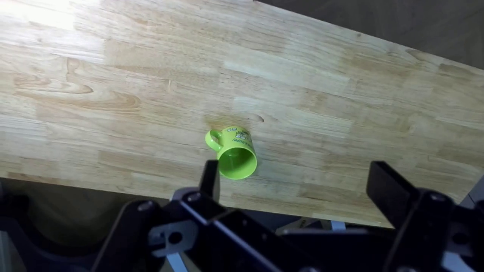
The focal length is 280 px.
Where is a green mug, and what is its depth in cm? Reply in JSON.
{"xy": [232, 146], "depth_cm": 57.1}
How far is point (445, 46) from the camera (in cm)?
135.4
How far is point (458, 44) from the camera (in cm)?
135.8
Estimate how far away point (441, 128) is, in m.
0.714
